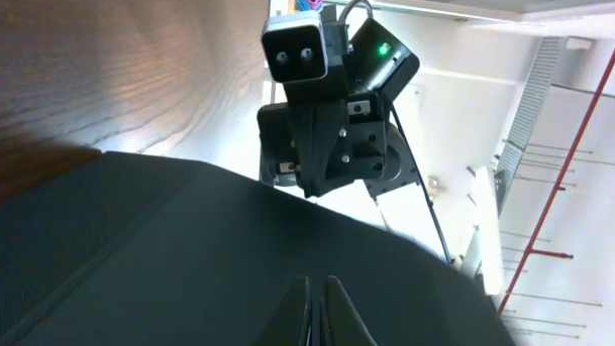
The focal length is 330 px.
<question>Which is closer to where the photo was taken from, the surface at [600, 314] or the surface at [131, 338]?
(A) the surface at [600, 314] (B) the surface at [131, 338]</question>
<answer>(B)</answer>
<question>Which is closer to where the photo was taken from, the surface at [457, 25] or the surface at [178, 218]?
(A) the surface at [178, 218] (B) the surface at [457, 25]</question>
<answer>(A)</answer>
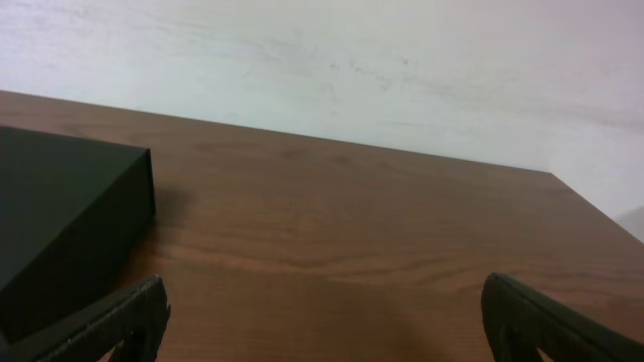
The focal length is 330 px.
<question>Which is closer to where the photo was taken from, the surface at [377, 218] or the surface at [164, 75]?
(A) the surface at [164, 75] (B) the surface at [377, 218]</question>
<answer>(B)</answer>
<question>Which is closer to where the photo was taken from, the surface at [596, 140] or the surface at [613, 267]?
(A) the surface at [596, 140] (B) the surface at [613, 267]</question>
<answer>(B)</answer>
